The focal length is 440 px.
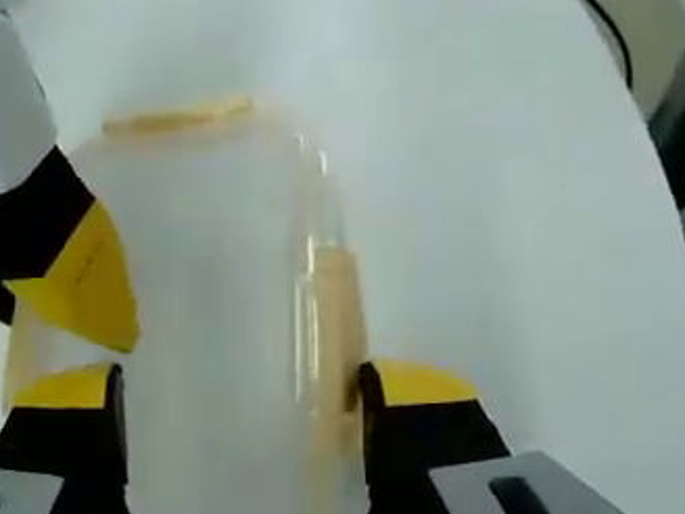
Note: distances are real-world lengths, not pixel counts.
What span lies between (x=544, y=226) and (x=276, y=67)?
175mm

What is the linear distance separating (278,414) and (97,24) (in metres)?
0.32

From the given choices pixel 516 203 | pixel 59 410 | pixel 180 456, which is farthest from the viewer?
pixel 516 203

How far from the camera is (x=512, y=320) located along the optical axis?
190 millimetres

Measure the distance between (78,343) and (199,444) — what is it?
8.4 cm

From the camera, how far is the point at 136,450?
182mm

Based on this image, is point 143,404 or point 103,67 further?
point 103,67

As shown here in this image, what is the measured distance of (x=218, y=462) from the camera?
0.18 meters

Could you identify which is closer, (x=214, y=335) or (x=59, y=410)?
(x=59, y=410)

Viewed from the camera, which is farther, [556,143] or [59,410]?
[556,143]

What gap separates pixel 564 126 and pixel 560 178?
33mm

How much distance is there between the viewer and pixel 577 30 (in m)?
0.23

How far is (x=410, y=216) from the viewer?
8.22 inches

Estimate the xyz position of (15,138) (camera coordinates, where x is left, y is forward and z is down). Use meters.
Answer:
(0.056, 0.059, -0.018)

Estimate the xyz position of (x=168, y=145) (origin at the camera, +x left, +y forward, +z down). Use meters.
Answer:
(0.099, 0.233, -0.063)

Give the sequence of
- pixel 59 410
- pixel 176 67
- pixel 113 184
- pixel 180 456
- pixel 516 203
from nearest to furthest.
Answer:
1. pixel 59 410
2. pixel 180 456
3. pixel 516 203
4. pixel 113 184
5. pixel 176 67

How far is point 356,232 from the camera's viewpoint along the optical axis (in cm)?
20.8

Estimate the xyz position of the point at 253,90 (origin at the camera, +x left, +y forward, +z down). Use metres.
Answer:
(0.050, 0.239, -0.096)

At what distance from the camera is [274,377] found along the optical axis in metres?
0.19

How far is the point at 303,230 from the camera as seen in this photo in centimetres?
21.1

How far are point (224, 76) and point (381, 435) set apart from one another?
232 mm

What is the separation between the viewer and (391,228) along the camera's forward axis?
0.21 meters

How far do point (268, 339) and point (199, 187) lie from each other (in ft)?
0.29
